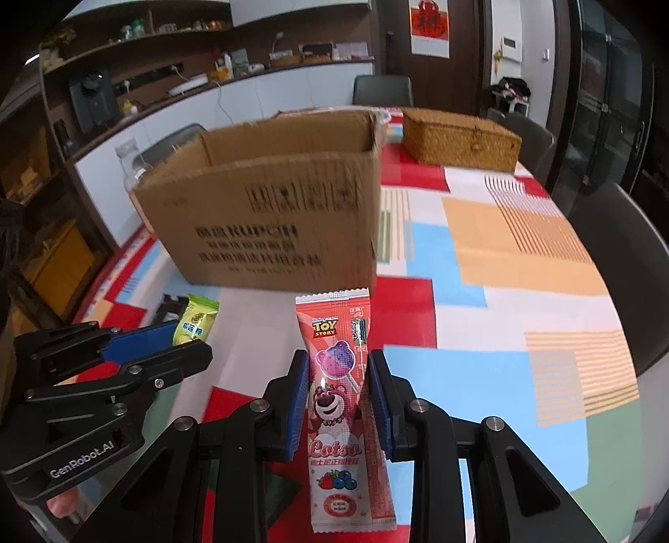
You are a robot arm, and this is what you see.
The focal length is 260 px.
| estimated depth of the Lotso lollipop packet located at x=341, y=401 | 10.7 centimetres |
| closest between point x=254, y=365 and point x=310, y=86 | point x=254, y=365 |
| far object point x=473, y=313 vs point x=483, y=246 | point x=483, y=246 |
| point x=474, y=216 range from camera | 34.6 centimetres |
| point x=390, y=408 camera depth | 7.6 centimetres |
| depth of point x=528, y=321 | 22.5 centimetres |
